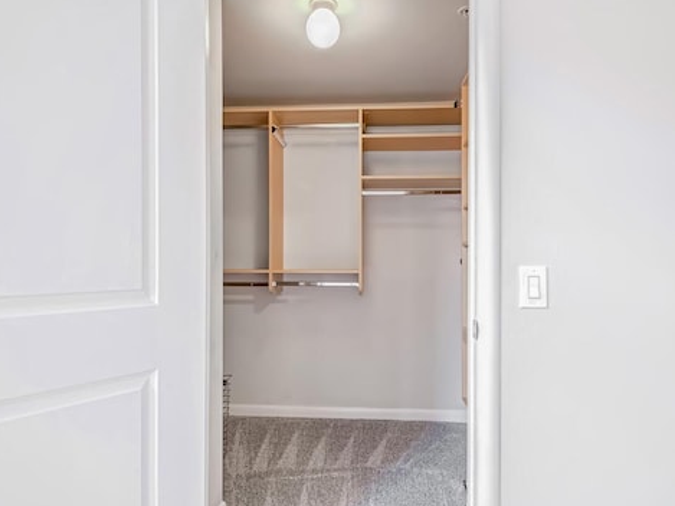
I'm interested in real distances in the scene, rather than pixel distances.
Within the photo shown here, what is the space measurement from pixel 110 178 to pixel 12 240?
26 cm

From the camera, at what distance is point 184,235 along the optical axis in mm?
1427

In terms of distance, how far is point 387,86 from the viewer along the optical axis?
3.24 meters

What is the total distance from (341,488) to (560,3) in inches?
86.3

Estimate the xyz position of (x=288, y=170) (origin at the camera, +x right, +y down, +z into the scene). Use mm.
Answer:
(-338, -575, 3559)

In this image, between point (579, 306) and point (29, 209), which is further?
point (579, 306)

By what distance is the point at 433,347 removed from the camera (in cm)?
349

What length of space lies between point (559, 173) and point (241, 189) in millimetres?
2572

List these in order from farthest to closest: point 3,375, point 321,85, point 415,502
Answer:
point 321,85, point 415,502, point 3,375

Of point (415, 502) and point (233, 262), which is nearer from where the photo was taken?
point (415, 502)

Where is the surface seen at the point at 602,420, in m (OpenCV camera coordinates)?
(0.74, 0.47, 1.41)

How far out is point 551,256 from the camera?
1.42 m

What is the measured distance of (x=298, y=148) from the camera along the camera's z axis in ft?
11.6

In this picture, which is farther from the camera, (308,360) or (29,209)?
(308,360)

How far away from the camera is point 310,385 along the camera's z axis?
3.58 metres

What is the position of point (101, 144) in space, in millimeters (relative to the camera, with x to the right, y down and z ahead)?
(-562, -259, 1231)

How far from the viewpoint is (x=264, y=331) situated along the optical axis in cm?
361

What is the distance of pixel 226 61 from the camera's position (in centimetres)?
313

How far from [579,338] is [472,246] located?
0.39m

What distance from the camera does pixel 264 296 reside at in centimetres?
361

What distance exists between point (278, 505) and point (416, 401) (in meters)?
1.48

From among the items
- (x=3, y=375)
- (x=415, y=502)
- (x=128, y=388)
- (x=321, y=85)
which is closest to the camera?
(x=3, y=375)

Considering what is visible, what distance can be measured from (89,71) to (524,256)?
3.97 feet
